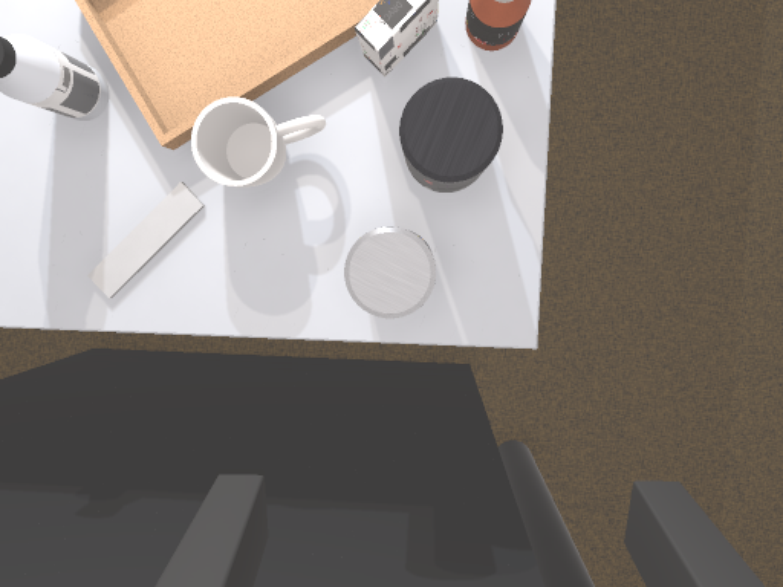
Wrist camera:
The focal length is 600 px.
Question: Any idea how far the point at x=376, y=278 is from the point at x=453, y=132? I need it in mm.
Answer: 117

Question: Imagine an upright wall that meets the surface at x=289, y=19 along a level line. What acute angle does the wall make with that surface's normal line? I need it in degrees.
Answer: 0

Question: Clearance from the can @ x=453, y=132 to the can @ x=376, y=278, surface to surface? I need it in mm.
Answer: 40

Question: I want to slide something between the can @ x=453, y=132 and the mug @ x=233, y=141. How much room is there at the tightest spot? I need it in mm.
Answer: 67

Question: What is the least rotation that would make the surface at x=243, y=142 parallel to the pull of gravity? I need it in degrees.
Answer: 90

